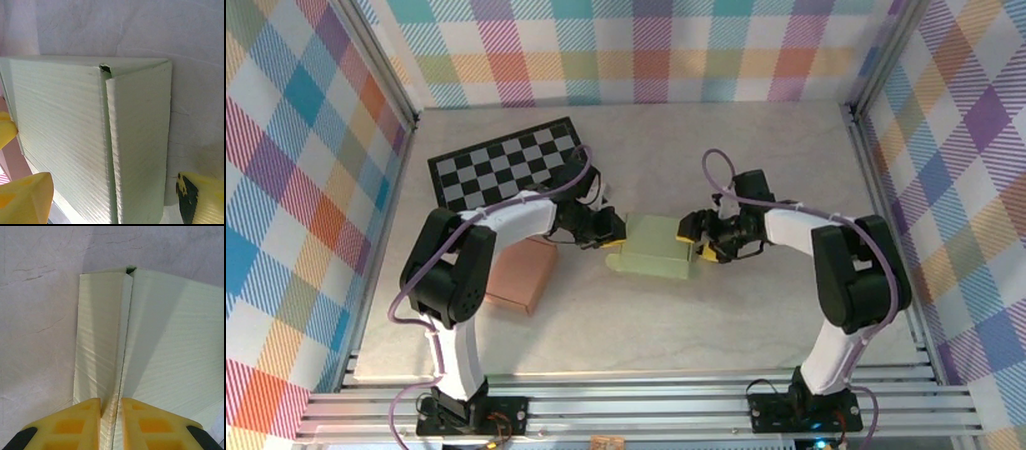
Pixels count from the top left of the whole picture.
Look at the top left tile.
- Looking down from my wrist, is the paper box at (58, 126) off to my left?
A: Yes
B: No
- A
